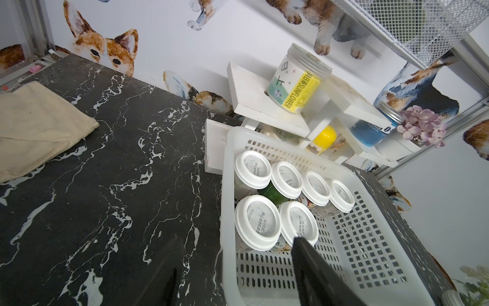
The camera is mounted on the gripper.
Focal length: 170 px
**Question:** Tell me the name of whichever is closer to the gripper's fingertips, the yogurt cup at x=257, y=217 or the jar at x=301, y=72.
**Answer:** The yogurt cup.

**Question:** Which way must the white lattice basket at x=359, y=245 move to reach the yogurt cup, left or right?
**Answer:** Left.

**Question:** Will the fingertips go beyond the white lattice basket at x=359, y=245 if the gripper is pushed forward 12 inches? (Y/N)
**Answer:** Y.

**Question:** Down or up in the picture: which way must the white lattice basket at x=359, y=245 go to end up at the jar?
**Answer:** Up.

